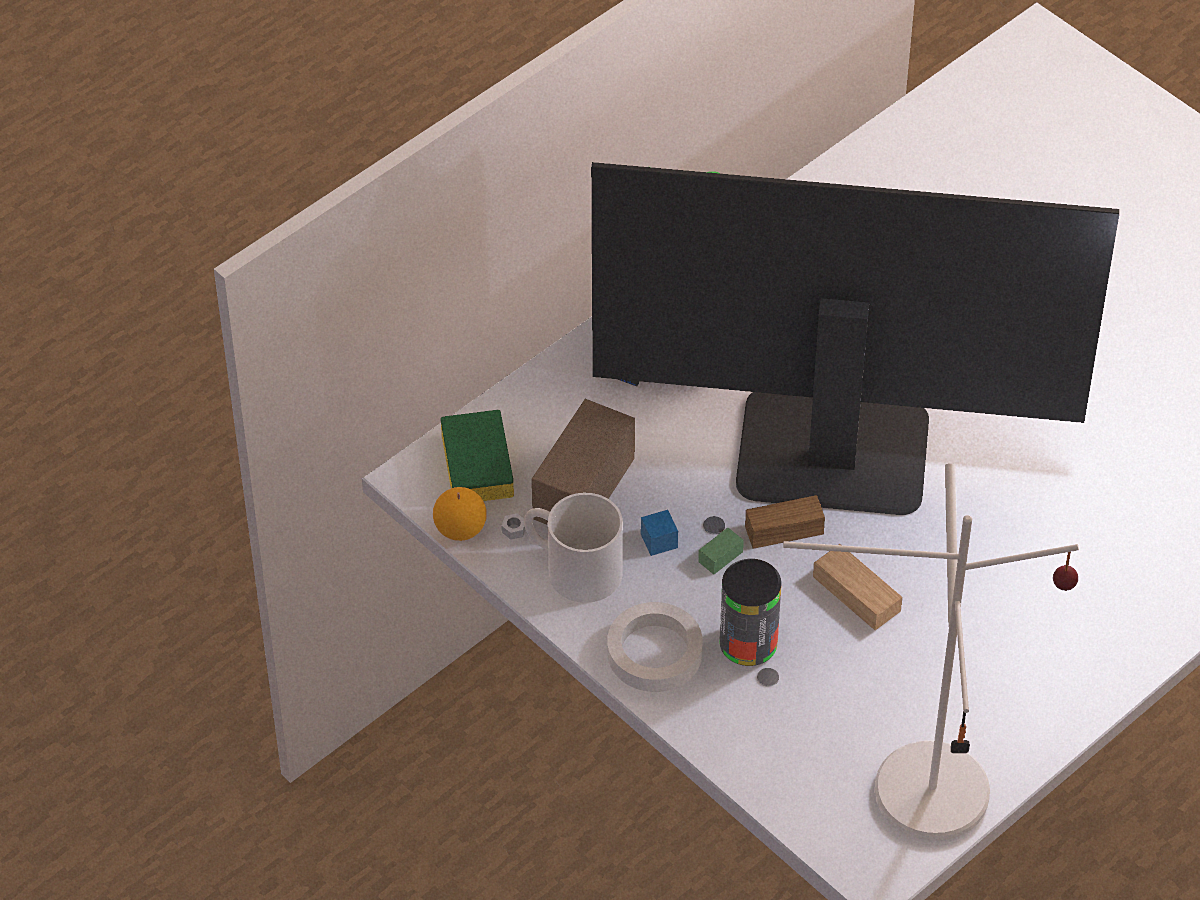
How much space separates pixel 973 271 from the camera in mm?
3806

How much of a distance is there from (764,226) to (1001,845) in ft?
4.342

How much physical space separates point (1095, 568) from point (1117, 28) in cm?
203.1

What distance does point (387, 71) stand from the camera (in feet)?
18.832

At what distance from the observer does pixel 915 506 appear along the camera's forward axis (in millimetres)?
4026

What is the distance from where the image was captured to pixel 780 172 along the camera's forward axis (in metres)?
4.817

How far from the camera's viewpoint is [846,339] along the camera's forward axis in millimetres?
3880

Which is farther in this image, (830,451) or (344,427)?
(344,427)

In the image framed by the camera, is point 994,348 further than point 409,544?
No

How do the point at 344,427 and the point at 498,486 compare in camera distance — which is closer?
the point at 498,486

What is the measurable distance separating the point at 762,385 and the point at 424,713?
111.6 centimetres

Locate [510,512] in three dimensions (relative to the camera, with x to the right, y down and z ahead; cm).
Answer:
(-10.5, 7.3, 403.3)

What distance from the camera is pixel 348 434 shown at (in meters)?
4.416

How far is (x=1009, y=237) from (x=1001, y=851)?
4.239 feet

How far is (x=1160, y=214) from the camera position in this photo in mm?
4330

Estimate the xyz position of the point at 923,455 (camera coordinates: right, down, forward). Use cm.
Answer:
(38.3, 0.7, 407.3)

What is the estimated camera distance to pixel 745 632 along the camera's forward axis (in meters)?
3.839
